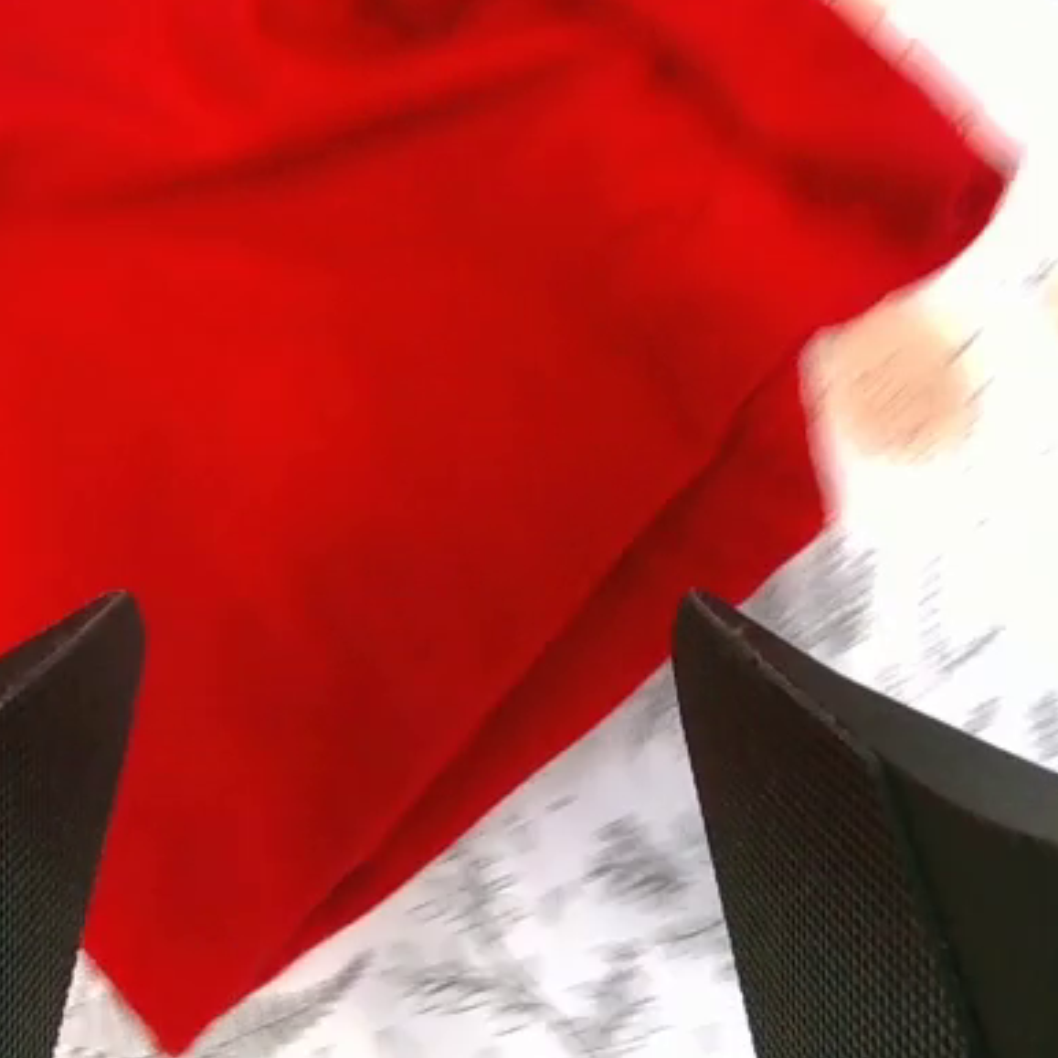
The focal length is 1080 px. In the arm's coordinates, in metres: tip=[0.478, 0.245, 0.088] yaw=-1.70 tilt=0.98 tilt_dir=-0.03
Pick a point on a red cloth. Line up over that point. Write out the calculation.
Red cloth: at (300, 226)
Where the gripper would land: (446, 609)
Offset right in the image ~ -0.028 m
Offset up in the image ~ 0.073 m
Image right, in the arm's axes = (cos(yaw), sin(yaw)) = (cos(-1.70), sin(-1.70)) = (-0.129, -0.992)
Image up, in the arm's axes = (-sin(yaw), cos(yaw)) = (0.992, -0.129)
Move = offset right * image right + offset up * image up = -0.028 * (-0.129, -0.992) + 0.073 * (0.992, -0.129) = (0.076, 0.018) m
New position = tip + move = (0.478, 0.245) + (0.076, 0.018) = (0.554, 0.263) m
Distance to move = sqrt(0.076**2 + 0.018**2) = 0.078 m
Already lined up (within 0.02 m)? 0.078 >= 0.02, so no
